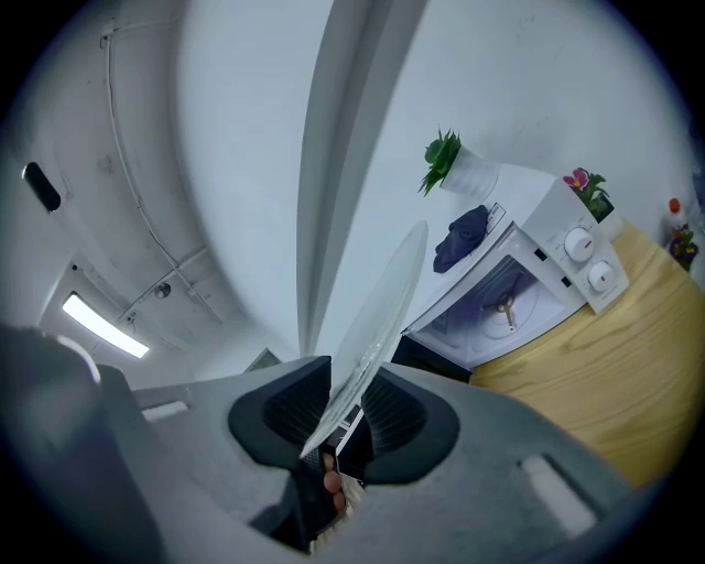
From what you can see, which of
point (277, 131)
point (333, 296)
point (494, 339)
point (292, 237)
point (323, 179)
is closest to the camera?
point (494, 339)

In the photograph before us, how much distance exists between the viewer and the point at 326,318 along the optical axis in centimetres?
133.2

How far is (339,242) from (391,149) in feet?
1.46

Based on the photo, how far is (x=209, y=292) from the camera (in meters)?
2.07

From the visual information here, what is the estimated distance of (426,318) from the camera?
34.6 cm

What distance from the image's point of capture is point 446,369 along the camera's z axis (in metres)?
0.37

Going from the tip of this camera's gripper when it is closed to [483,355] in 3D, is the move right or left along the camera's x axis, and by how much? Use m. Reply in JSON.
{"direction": "right", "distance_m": 0.345}

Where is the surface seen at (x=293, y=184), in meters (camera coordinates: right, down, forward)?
(-0.184, -0.312, 0.486)

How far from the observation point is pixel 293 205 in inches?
21.40

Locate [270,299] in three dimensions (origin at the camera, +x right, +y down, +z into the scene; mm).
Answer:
(-659, 159, 1301)

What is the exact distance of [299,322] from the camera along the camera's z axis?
1.31m

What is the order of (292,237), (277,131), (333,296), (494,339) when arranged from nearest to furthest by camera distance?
(494,339), (277,131), (292,237), (333,296)

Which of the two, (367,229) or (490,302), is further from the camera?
(367,229)

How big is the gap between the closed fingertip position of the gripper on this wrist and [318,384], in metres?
0.03

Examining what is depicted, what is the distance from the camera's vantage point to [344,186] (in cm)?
57.8

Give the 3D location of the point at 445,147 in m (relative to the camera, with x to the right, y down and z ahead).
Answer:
(0.175, -0.243, 0.231)

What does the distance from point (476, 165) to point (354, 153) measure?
38.9 cm

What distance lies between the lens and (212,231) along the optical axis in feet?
3.87

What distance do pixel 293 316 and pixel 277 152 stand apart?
1.10 meters

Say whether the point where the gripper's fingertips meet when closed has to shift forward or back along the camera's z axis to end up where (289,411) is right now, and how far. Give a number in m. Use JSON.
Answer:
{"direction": "back", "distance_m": 0.045}

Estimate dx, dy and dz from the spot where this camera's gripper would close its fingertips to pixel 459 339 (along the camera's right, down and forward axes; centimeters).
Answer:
(32.7, 12.1, 31.1)

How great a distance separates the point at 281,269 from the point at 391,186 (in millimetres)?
686

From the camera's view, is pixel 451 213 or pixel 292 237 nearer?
pixel 451 213

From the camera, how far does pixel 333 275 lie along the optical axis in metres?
0.94

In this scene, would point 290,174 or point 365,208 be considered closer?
point 290,174

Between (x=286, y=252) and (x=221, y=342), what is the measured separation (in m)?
2.94

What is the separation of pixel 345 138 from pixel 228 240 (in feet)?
3.61
